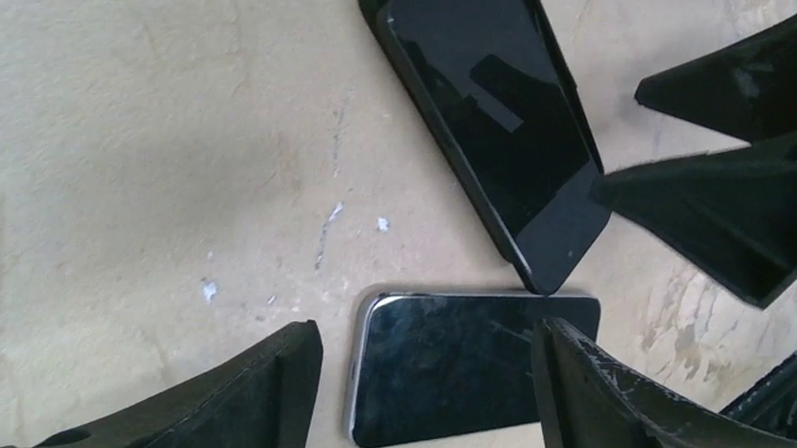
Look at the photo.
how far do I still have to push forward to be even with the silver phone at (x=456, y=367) 4.6cm
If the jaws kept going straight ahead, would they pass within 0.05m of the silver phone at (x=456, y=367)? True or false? false
